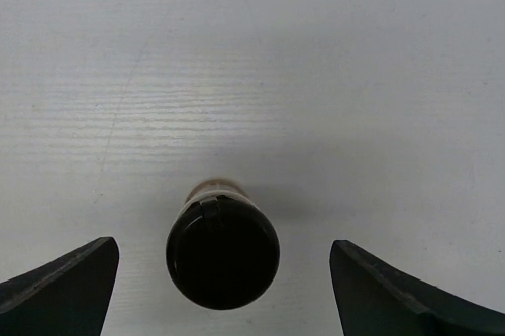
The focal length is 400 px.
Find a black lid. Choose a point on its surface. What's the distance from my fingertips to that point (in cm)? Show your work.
Where the fingertips would meet: pixel (223, 248), depth ≈ 14.9 cm
Black lid: pixel (223, 242), depth ≈ 13.1 cm
Ahead = object depth − fingertip depth = 13.1 − 14.9 = -1.8 cm
Right of the fingertips ≈ 0.1 cm
Down from the fingertips ≈ -0.4 cm
Total distance = √(ahead² + right² + down²) = √((-1.8)² + 0.1² + (-0.4)²) = 1.8 cm
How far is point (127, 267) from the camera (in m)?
0.241
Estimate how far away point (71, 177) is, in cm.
23.1
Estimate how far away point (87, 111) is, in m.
0.227
